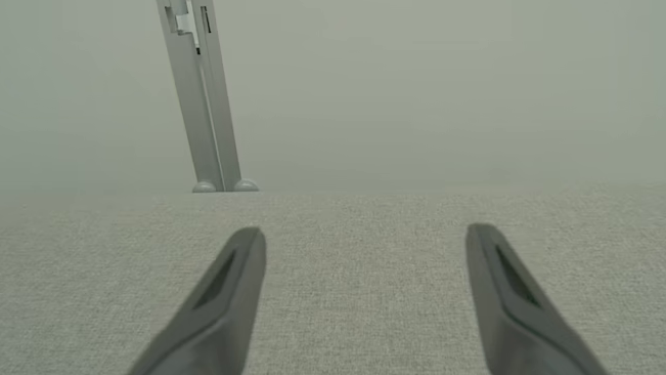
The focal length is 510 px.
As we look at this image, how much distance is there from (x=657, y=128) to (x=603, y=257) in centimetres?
48.2

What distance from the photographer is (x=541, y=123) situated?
0.730 metres

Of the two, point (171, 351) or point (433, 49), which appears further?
point (433, 49)

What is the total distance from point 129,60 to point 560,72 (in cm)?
61.2

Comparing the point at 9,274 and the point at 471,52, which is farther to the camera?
the point at 471,52

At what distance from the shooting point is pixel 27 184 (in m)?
0.850

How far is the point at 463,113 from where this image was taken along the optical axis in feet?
2.405

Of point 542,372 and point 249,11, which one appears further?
point 249,11

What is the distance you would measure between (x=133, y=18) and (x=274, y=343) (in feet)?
1.940

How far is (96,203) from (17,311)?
0.562ft

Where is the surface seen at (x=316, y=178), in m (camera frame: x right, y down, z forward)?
(-0.026, -0.013, 0.799)

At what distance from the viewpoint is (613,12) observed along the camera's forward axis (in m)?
0.656

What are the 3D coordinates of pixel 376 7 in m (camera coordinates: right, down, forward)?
(0.059, -0.239, 0.681)

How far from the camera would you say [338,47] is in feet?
2.325

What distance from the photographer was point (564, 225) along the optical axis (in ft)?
1.287

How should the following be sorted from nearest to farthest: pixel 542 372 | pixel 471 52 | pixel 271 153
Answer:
pixel 542 372
pixel 471 52
pixel 271 153

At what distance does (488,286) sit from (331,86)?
66.2 cm

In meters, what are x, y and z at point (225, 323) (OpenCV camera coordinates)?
(-0.018, 0.022, 0.082)

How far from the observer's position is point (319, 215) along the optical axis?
0.424 metres

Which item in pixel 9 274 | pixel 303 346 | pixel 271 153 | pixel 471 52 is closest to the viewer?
pixel 303 346

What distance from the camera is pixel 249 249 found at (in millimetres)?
100

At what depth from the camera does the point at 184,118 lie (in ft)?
2.540

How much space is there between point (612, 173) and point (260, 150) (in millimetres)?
538
